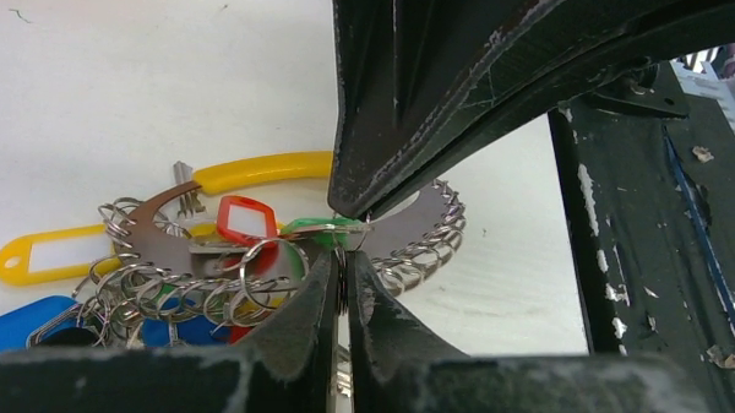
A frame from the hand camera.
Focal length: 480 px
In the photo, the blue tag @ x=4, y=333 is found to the left of the gripper.
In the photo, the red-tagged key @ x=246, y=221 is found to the left of the gripper.
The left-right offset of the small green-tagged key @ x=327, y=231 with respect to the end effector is five millimetres to the left.
